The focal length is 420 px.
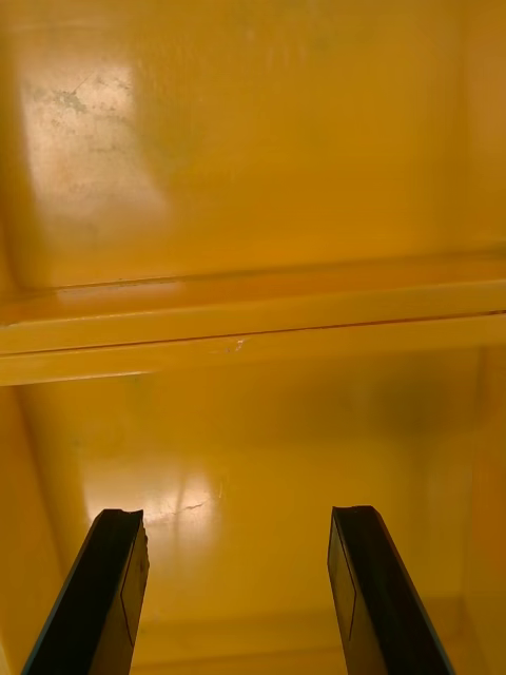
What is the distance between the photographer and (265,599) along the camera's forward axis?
1.032ft

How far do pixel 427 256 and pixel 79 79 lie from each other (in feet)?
0.721

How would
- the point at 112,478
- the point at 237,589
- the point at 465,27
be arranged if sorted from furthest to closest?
the point at 237,589 > the point at 112,478 > the point at 465,27

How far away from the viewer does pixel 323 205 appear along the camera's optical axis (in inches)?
9.42

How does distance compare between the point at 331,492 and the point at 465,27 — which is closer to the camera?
the point at 465,27

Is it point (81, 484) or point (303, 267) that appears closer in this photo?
point (303, 267)

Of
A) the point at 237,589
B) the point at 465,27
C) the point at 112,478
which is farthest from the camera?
the point at 237,589

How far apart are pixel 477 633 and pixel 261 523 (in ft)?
0.646

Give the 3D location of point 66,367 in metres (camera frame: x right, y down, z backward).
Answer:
(-0.083, 0.019, -0.195)

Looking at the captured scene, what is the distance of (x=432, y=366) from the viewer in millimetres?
267

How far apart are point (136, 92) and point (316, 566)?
13.27 inches

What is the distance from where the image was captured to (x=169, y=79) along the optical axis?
219mm

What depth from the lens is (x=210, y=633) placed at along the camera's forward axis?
12.68 inches

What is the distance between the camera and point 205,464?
0.925 feet

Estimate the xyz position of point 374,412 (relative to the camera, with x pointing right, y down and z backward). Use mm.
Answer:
(88, 57, -275)

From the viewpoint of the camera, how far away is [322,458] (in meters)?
0.283

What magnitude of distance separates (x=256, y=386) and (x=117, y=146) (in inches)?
6.44

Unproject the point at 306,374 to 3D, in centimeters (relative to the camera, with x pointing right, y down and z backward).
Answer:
(4.1, 3.0, -26.6)

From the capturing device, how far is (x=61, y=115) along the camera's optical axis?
0.729ft

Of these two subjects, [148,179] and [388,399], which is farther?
[388,399]

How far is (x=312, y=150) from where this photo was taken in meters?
0.231

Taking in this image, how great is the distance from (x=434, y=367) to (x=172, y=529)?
21.4cm

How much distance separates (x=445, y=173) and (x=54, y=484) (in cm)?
31.9
